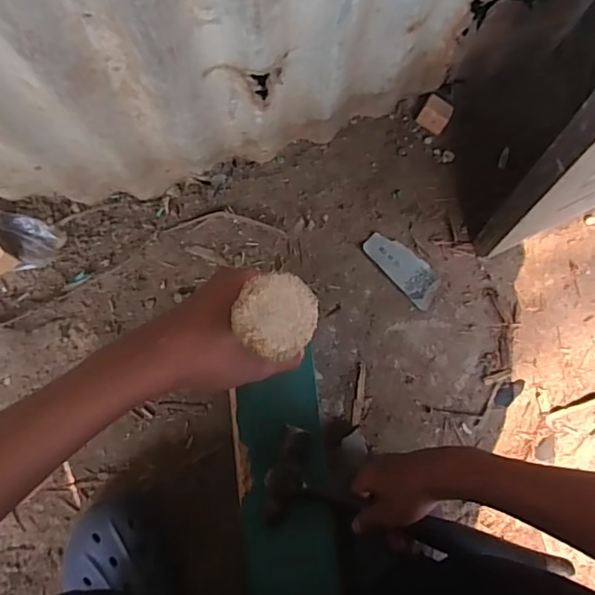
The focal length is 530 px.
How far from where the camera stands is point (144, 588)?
0.523m

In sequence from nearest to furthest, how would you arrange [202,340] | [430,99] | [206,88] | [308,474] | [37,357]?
[202,340] → [206,88] → [308,474] → [37,357] → [430,99]

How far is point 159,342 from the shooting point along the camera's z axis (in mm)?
316

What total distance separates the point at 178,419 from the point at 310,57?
405 mm

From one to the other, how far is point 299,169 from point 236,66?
22.6 cm

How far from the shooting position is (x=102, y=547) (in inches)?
20.63

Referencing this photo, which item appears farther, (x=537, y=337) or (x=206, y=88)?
(x=537, y=337)

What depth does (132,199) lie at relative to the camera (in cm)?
65.9

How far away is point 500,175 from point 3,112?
0.559 m

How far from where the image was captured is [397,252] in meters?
0.652

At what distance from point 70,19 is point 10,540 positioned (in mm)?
521

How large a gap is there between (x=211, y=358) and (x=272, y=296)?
2.46 inches

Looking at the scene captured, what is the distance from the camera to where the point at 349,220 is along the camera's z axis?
2.135ft

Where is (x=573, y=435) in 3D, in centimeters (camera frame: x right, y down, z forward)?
(33.6, 16.8, 64.2)

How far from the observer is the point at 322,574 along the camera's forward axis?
50.9 cm

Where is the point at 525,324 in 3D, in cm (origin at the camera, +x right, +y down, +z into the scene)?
(28.3, 3.4, 65.4)

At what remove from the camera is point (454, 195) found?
67.1 centimetres

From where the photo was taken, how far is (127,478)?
0.585 metres

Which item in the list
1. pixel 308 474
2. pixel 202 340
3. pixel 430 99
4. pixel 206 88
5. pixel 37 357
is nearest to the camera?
pixel 202 340

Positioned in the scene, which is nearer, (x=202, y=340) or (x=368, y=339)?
(x=202, y=340)

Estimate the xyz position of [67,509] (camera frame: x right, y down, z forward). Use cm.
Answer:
(-25.1, 23.1, 57.6)

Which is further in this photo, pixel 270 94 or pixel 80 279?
pixel 80 279

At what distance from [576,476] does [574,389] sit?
0.927ft
